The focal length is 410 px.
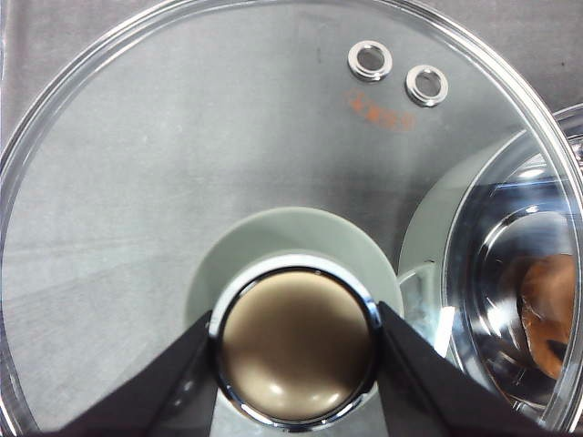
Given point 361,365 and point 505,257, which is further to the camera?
point 505,257

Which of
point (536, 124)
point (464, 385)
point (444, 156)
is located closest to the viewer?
point (464, 385)

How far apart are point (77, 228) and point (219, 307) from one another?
0.369 meters

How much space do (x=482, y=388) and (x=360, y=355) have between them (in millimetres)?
31

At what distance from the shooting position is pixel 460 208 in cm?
25.3

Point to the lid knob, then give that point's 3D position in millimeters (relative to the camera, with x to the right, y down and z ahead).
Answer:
(297, 340), at (-1, 31, 103)

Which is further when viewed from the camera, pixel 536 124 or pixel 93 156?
pixel 93 156

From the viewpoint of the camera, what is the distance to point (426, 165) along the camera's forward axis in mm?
402

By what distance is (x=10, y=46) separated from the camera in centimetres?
44.4

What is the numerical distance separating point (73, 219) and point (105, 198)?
37 millimetres

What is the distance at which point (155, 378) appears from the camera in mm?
84

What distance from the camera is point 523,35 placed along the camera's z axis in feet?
1.353

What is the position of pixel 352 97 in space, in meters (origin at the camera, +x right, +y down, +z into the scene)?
(0.049, -0.121, 0.415)

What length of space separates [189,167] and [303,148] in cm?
11.7

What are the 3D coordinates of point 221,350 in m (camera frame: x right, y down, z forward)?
(-0.020, 0.033, 0.103)

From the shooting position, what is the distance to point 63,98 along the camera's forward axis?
149 millimetres

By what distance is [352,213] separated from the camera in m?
0.400

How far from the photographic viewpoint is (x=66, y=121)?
0.429m
